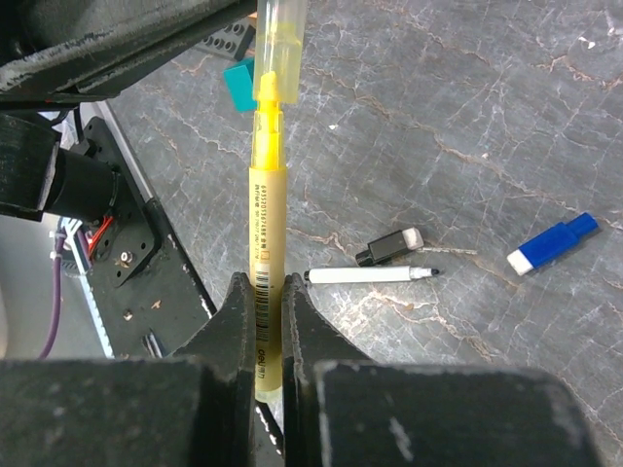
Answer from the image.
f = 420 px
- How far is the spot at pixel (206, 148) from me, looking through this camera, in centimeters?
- 36.4 centimetres.
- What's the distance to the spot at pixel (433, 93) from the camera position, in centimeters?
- 27.2 centimetres.
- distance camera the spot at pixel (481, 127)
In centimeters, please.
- 25.4 centimetres.
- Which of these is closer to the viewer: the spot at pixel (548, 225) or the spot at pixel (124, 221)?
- The spot at pixel (548, 225).
